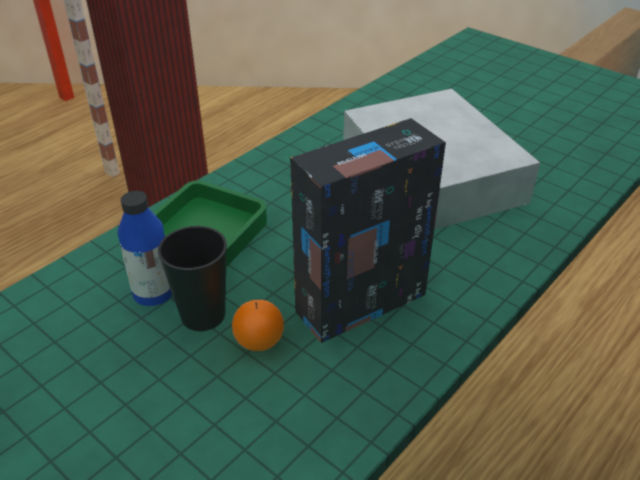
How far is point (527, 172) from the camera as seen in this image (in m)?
0.996

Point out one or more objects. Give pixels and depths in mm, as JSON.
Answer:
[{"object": "bottle", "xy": [142, 250], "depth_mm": 815}, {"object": "cup", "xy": [197, 283], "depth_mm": 777}]

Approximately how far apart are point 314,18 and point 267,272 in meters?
2.314

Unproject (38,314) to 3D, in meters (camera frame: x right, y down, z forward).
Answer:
(-0.354, 0.094, 0.863)

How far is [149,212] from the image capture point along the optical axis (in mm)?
812

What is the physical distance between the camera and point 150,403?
0.757m

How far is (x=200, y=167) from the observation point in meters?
2.341

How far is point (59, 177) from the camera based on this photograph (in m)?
2.643

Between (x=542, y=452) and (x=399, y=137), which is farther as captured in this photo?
(x=542, y=452)

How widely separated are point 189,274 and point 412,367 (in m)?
0.277

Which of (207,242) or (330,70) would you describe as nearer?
(207,242)

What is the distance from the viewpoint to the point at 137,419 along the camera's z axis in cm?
74.1

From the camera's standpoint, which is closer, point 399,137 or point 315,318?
point 399,137

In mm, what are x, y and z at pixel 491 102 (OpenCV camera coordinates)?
(321, -258, 1285)

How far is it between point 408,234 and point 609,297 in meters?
1.568

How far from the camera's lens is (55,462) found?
0.701 metres

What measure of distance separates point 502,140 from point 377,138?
0.366 meters

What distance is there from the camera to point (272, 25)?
3.029 m
